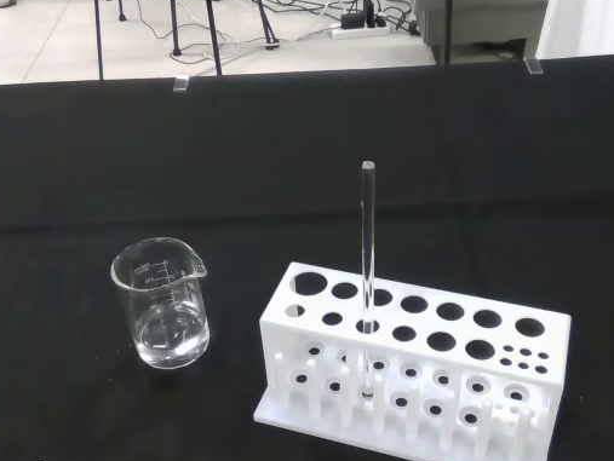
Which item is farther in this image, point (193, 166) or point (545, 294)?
point (193, 166)

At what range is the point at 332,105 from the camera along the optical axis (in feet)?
3.246

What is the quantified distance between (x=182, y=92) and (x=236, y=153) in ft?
0.595

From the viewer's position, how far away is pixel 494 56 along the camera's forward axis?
2.674 metres

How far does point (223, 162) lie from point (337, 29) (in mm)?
2127

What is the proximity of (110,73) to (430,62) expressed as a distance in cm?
116.3

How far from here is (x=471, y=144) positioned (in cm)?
89.9

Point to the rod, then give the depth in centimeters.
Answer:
(367, 278), 51.3 centimeters

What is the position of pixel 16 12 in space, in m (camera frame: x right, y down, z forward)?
(-1.192, -0.898, 3.152)

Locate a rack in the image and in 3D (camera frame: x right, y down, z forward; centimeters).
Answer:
(415, 370), at (8.1, 10.5, 54.6)

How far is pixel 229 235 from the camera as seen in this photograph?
2.596ft

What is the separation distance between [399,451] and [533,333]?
0.138 meters

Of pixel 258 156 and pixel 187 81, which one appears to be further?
pixel 187 81

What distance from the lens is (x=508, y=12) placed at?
251.1cm

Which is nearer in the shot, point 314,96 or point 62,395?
point 62,395

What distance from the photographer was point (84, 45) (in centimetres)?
289.4

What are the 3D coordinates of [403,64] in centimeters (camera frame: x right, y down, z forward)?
(35.3, -60.5, 269.4)

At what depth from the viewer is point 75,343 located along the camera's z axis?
68.5cm

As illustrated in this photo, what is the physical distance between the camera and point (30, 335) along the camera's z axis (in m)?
0.696
